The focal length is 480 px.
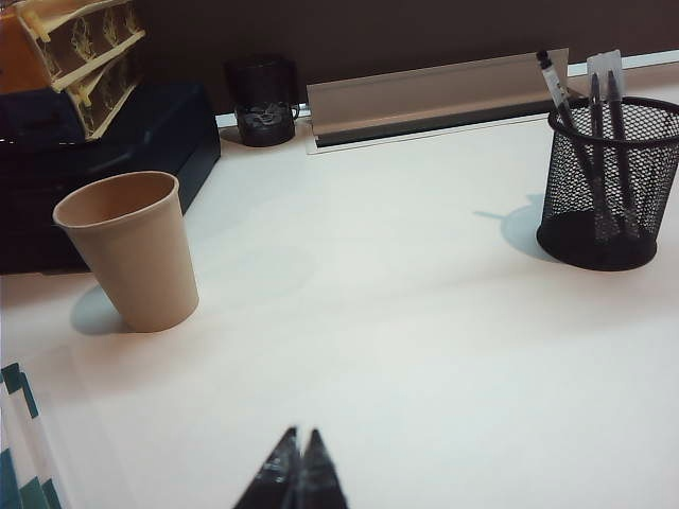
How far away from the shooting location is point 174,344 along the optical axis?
325mm

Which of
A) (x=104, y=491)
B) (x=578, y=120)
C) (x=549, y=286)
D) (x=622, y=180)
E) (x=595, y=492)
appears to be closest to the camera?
(x=595, y=492)

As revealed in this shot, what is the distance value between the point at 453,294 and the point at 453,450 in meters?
0.123

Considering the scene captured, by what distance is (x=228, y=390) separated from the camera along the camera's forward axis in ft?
0.940

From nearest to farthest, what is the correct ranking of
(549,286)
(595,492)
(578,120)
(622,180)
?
(595,492) < (622,180) < (549,286) < (578,120)

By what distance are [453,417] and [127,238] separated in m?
0.214

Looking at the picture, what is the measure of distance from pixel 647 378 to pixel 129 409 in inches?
11.47

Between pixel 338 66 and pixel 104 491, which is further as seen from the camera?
pixel 338 66

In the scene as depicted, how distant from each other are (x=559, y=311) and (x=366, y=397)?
14.1 centimetres

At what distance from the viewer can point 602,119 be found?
0.347 m

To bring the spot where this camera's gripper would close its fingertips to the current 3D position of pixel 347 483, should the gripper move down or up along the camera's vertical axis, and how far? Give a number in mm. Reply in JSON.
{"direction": "down", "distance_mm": 71}

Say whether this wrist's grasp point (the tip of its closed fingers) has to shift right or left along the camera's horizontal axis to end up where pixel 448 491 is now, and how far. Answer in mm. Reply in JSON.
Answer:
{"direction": "right", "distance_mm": 55}

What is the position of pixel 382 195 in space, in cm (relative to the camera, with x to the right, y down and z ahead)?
(3.4, -6.0, 47.7)

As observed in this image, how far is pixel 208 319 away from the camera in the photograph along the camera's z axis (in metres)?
0.344

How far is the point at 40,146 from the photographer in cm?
40.7

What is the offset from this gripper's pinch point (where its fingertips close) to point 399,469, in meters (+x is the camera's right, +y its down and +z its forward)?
(0.034, 0.065, 0.139)

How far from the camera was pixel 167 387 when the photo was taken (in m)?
0.293

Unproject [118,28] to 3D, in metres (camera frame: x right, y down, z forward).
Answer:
(-0.243, -0.241, 0.511)

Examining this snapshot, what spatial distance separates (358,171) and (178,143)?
0.616 ft

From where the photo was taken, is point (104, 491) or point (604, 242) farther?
point (604, 242)

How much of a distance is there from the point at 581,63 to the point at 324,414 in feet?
2.290

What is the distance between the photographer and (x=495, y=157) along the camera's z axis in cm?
52.6

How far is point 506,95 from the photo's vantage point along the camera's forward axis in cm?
68.9

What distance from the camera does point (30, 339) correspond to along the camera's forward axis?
1.134ft

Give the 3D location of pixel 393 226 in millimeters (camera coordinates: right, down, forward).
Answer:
(39, -26, 425)

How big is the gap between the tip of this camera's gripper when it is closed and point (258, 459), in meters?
0.168

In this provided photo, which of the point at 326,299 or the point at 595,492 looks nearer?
the point at 595,492
